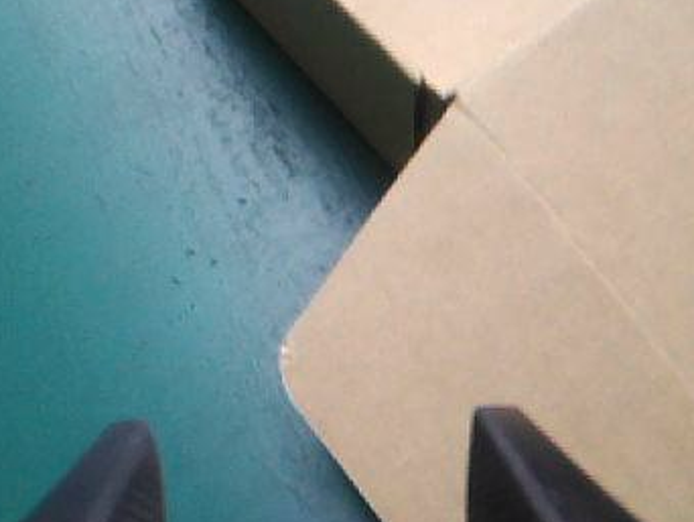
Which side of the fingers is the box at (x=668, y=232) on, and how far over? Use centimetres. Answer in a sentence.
The left/right displacement of the box at (x=668, y=232) relative to the tool tip is 9.1 cm right.
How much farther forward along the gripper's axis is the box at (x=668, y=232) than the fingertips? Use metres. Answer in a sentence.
In the gripper's forward direction, the gap from the tips to the box at (x=668, y=232) measures 0.133 m.
